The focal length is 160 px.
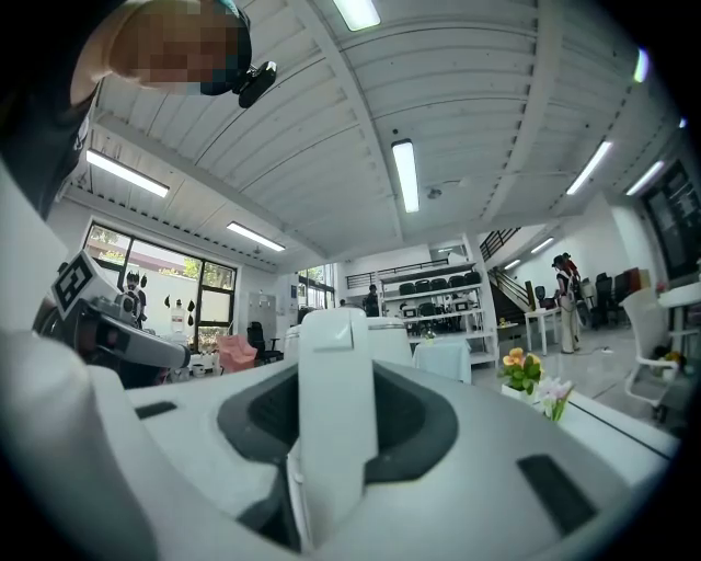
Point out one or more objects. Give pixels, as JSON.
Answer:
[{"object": "handle", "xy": [334, 418]}]

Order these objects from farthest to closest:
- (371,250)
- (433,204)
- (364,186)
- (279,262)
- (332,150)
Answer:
(279,262)
(371,250)
(433,204)
(364,186)
(332,150)

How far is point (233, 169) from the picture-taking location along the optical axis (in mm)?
1626

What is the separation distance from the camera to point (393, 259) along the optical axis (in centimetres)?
793.3

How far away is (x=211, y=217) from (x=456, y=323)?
23.858 ft

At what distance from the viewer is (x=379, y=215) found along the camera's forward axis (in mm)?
2882

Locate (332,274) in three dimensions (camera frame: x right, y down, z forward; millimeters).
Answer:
(-418, -201, 6153)

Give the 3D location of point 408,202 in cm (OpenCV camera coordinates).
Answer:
(86.6, -104.5, 201.9)

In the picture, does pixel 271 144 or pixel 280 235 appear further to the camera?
pixel 280 235

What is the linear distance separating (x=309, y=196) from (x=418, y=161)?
1610 millimetres

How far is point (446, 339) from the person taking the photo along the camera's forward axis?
6.781 feet

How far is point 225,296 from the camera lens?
3.832 metres

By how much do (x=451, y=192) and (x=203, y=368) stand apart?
18.726 feet

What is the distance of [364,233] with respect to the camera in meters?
3.504

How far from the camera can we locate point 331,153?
1647mm

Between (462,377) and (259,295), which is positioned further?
(259,295)

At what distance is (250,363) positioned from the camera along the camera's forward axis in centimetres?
284.8

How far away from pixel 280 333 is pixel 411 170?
16.070 feet
